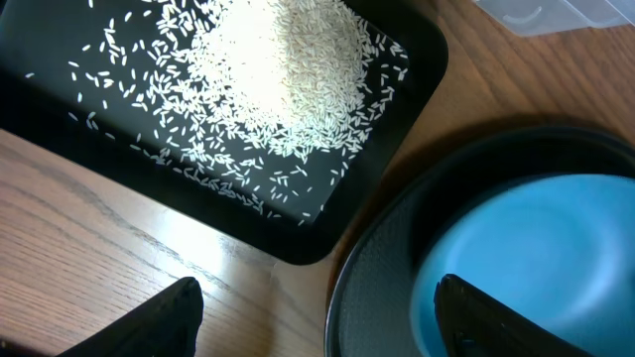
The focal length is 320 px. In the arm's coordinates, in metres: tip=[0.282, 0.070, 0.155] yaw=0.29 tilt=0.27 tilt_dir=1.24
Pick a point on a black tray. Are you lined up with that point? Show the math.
Black tray: at (52, 26)
Going straight down, the gripper lands at: (285, 173)
Offset right in the picture ≈ -0.149 m
Offset up in the picture ≈ 0.102 m
Picture right, in the arm's axes = (cos(yaw), sin(yaw)) = (cos(0.29), sin(0.29)) = (0.958, 0.286)
Picture up, in the arm's axes = (-sin(yaw), cos(yaw)) = (-0.286, 0.958)
Move = offset right × picture right + offset up × picture up = -0.149 × (0.958, 0.286) + 0.102 × (-0.286, 0.958) = (-0.172, 0.055) m
New position = tip + move = (0.282, 0.070) + (-0.172, 0.055) = (0.110, 0.125) m
Length of the move = √((-0.172)² + 0.055²) = 0.181 m
Lined up (within 0.02 m)? 0.181 ≥ 0.02, so no
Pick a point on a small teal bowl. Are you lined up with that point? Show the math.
Small teal bowl: at (539, 247)
Going straight down, the gripper lands at: (285, 173)
Offset right in the picture ≈ 0.236 m
Offset up in the picture ≈ -0.074 m
Picture right, in the arm's axes = (cos(yaw), sin(yaw)) = (cos(0.29), sin(0.29)) = (0.958, 0.286)
Picture up, in the arm's axes = (-sin(yaw), cos(yaw)) = (-0.286, 0.958)
Move = offset right × picture right + offset up × picture up = 0.236 × (0.958, 0.286) + (-0.074) × (-0.286, 0.958) = (0.247, -0.003) m
New position = tip + move = (0.282, 0.070) + (0.247, -0.003) = (0.529, 0.067) m
Length of the move = √(0.247² + (-0.003)²) = 0.247 m
Lined up (within 0.02 m)? 0.247 ≥ 0.02, so no
